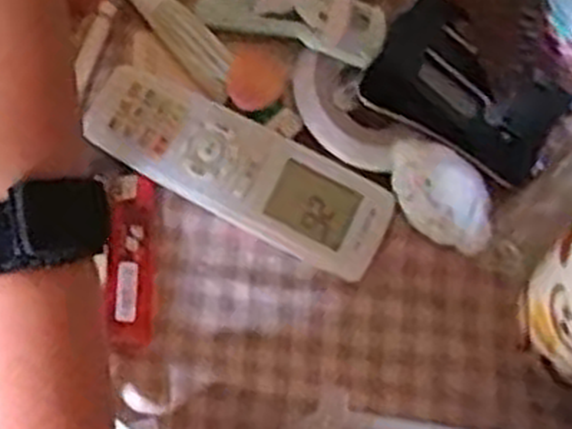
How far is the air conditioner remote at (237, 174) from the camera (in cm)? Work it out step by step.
Edges: (92, 98), (380, 244)
Physical size ≈ 16.4 cm
Size in the image = sqrt((380 - 92)^2 + (244 - 98)^2) = 323 px
Focal length ≈ 940 px
Distance from the camera = focal length * physical size / size in the image = 940 * 16.4 / 323 = 47.7 cm
